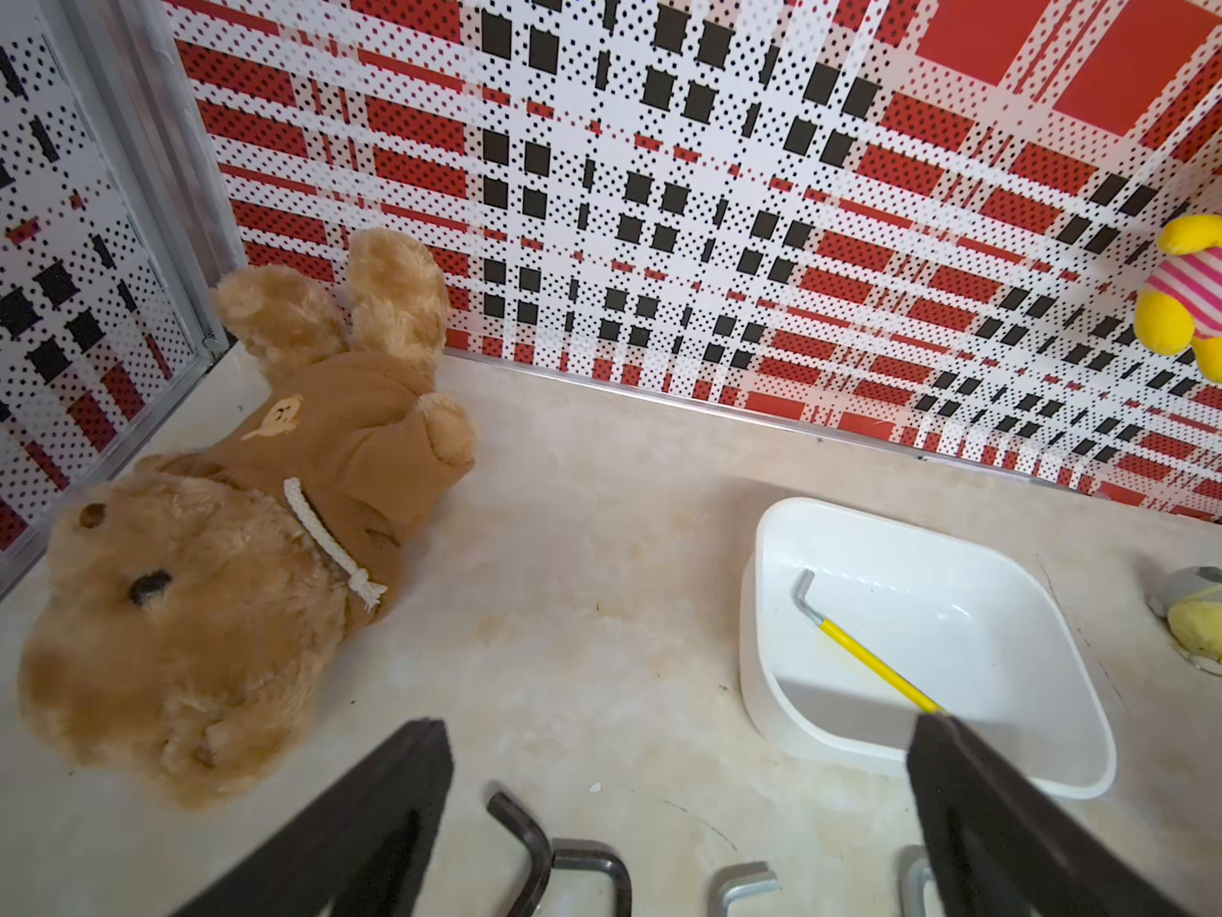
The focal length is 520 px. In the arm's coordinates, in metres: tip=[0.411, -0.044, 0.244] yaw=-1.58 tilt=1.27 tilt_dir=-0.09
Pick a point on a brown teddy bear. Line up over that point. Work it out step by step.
Brown teddy bear: pixel (237, 555)
Going straight down, the gripper lands at: (549, 908)
Offset right in the picture ≈ -0.165 m
Offset up in the picture ≈ 0.099 m
Picture right, in the arm's axes = (cos(yaw), sin(yaw)) = (cos(-1.58), sin(-1.58)) = (-0.009, -1.000)
Picture up, in the arm's axes = (-sin(yaw), cos(yaw)) = (1.000, -0.009)
Move = offset right × picture right + offset up × picture up = -0.165 × (-0.009, -1.000) + 0.099 × (1.000, -0.009) = (0.100, 0.164) m
New position = tip + move = (0.411, -0.044) + (0.100, 0.164) = (0.511, 0.120) m
Length of the move = √(0.100² + 0.164²) = 0.192 m
Lined up before the move (within 0.02 m)? 0.192 ≥ 0.02, so no
